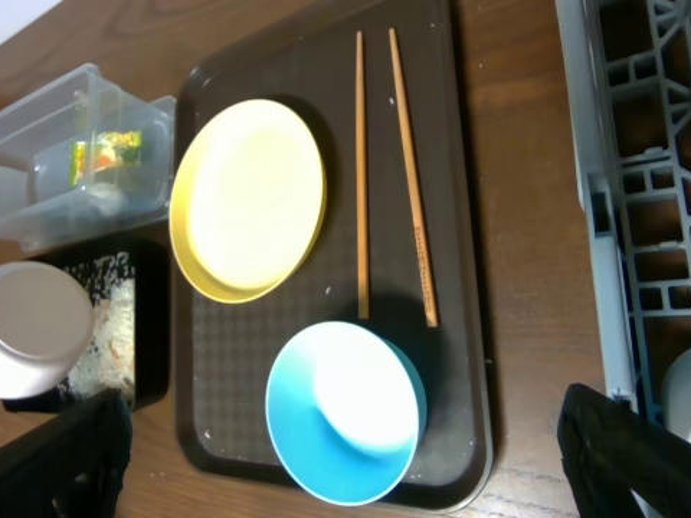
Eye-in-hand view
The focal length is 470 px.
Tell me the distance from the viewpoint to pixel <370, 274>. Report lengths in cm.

36 centimeters

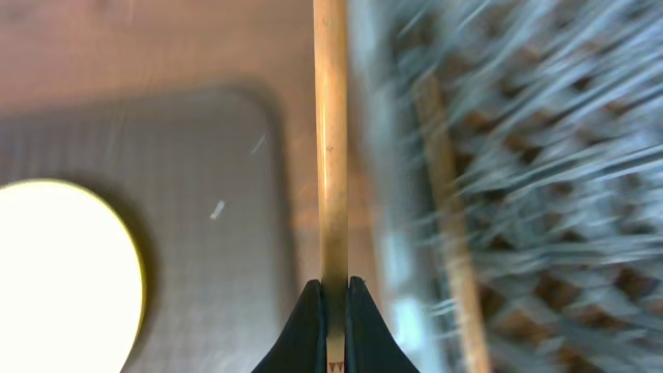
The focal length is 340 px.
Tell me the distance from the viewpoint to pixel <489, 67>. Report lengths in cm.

28 centimeters

